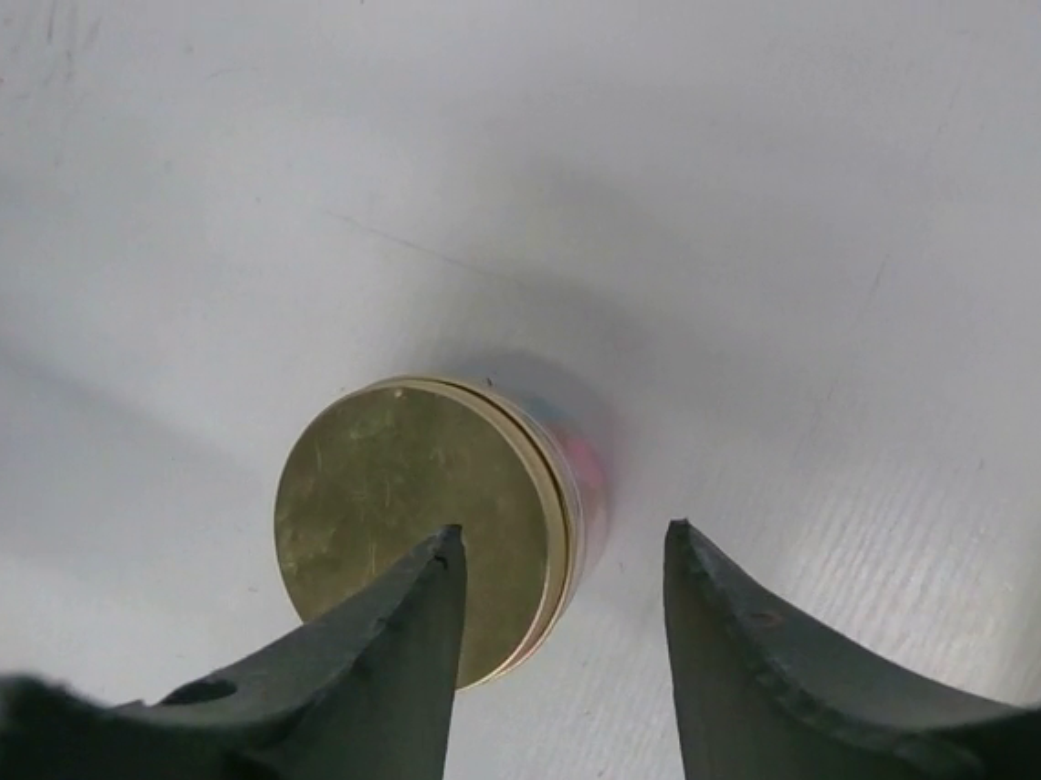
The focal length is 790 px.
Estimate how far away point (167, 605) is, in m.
0.303
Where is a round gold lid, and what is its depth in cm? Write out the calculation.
Pixel: (411, 461)
Endpoints: (286, 462), (561, 581)
Size in the image = √((561 - 286)² + (581 - 462)²) = 300 px
Actual size ≈ 8.2 cm
Distance = focal length × actual size / size in the image = 790 × 8.2 / 300 = 21.6 cm
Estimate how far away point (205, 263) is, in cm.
29.4
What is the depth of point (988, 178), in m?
0.232
